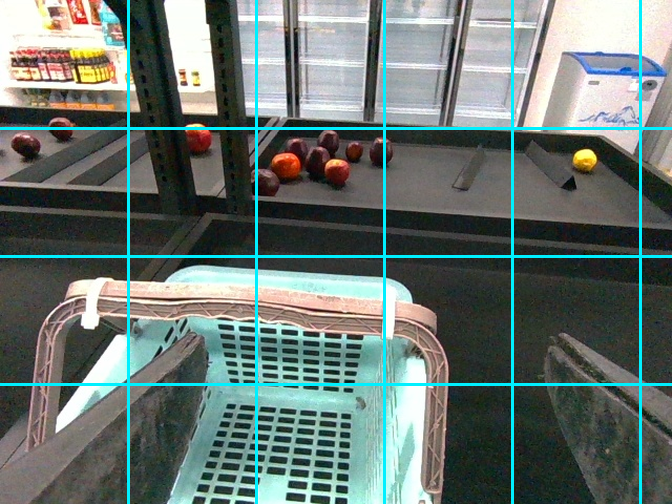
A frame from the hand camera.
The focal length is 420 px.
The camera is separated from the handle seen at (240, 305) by 28.7 centimetres.
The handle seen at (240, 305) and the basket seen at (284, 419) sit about 31.9 centimetres from each other.
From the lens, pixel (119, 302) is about 28.8 centimetres away.
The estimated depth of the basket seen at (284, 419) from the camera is 55.0 centimetres.
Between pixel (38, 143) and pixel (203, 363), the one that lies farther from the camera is pixel (38, 143).
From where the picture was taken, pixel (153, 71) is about 77.5 centimetres away.
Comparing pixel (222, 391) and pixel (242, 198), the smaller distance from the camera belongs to pixel (222, 391).
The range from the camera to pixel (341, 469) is 49.3 centimetres.
